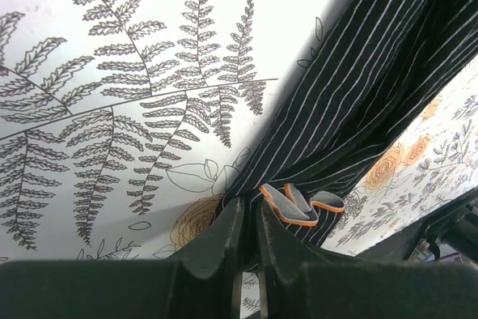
Q: What's the horizontal offset of the fern-print table cover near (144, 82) from the tool tip in this view?
A: left: 3.3 centimetres
Q: Give me the side offset to the garment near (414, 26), measured from the fingertips.
A: right: 7.3 centimetres
Q: Given the gripper's current pointing direction, how far ahead of the fingertips is the garment?
A: 5.5 centimetres
Q: Give me the depth of the fern-print table cover.
A: 10.1 centimetres
